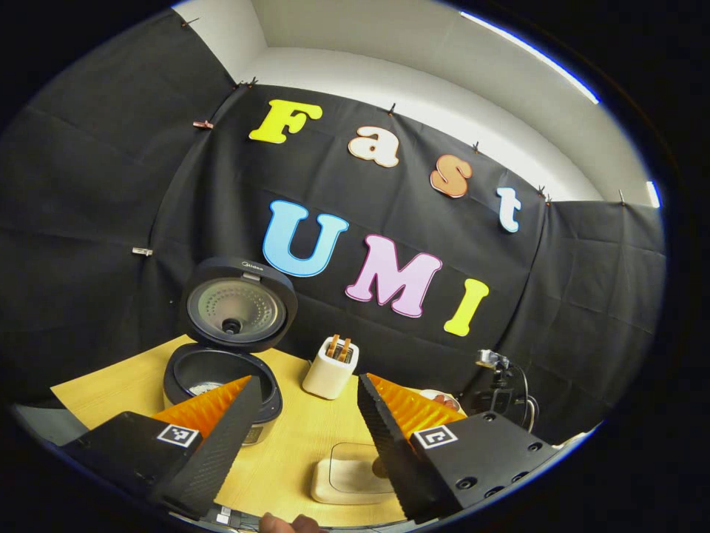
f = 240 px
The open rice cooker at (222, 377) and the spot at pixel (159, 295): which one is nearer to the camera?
open rice cooker at (222, 377)
